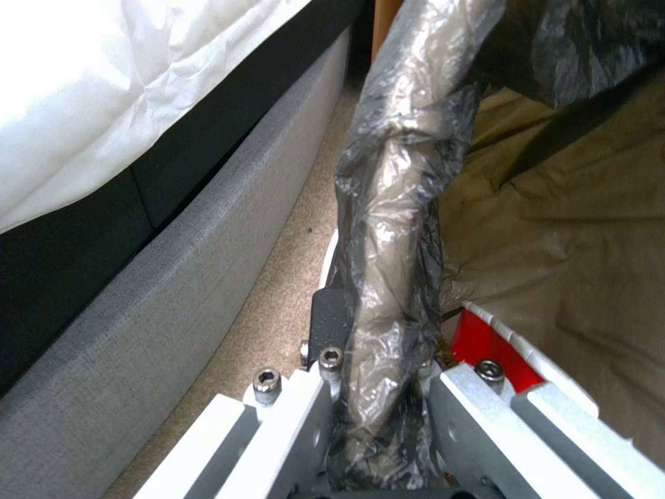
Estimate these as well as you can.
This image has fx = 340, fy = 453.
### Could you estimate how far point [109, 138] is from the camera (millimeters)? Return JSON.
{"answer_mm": 258}

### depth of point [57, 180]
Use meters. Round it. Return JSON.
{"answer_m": 0.22}

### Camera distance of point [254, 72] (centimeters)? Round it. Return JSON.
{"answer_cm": 49}

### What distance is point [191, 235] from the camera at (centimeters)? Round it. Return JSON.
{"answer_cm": 41}

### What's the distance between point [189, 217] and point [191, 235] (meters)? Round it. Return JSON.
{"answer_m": 0.02}

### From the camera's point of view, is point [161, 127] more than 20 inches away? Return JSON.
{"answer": false}

